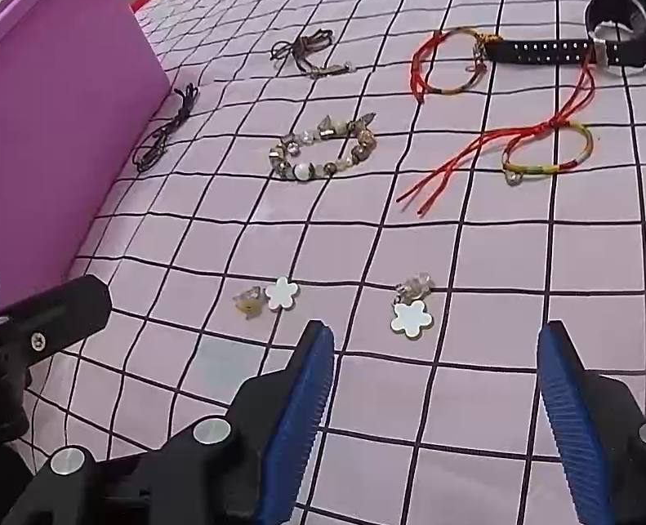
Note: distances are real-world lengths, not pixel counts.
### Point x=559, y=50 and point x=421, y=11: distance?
Roughly 15.1 cm.

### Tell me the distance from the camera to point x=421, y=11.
That's 39.6 cm.

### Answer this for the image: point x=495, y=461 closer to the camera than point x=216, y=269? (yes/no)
yes

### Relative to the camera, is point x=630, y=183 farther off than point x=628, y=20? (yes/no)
no

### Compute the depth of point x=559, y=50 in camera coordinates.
29.0 cm from the camera.

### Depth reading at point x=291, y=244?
Point x=291, y=244 sits about 30.1 cm away.

